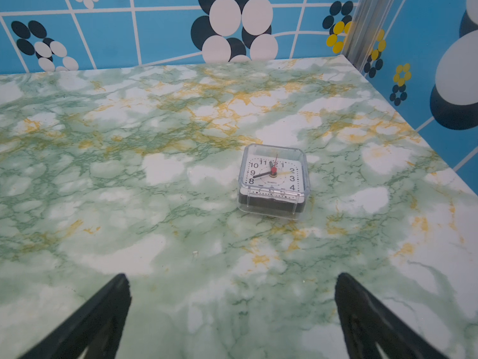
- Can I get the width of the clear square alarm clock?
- 6cm
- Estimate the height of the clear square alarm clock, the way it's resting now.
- 3cm
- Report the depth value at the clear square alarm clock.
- 19cm
